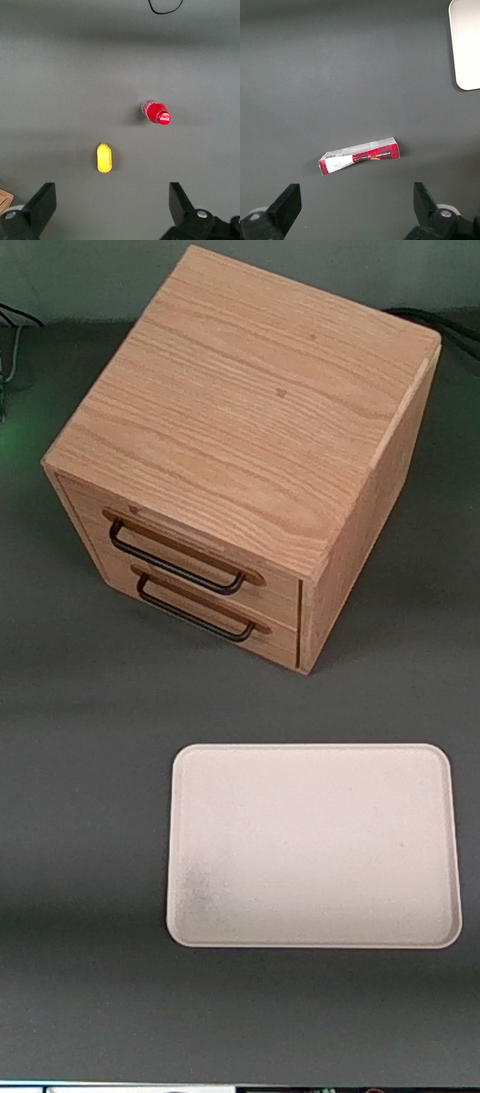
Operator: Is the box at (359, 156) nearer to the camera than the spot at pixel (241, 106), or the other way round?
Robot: The box at (359, 156).
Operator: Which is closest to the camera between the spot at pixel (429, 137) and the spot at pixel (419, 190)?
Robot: The spot at pixel (419, 190).
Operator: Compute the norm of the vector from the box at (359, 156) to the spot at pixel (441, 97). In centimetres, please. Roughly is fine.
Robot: ~30 cm.
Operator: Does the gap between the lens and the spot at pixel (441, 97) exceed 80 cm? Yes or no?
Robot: No.
